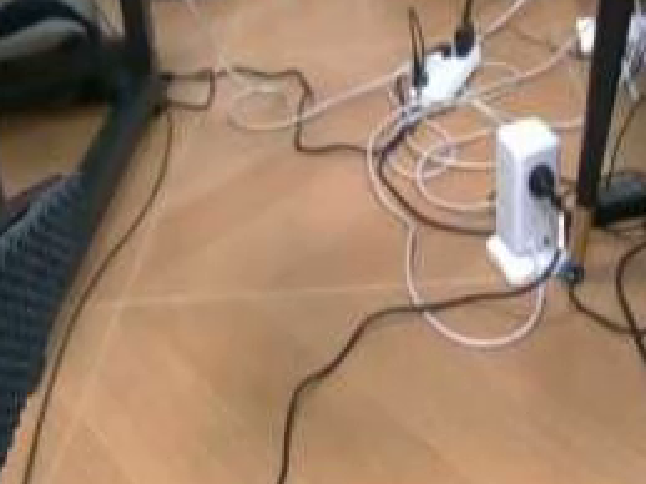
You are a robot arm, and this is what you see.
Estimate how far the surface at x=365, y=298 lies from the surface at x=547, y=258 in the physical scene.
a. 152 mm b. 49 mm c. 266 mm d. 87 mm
c.
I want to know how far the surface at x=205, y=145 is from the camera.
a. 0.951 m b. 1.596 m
b.
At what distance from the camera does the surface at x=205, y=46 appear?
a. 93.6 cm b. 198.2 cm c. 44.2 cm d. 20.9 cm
b.
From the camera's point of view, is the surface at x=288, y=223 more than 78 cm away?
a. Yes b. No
a.
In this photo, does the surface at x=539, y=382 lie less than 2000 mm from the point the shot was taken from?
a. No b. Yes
b.
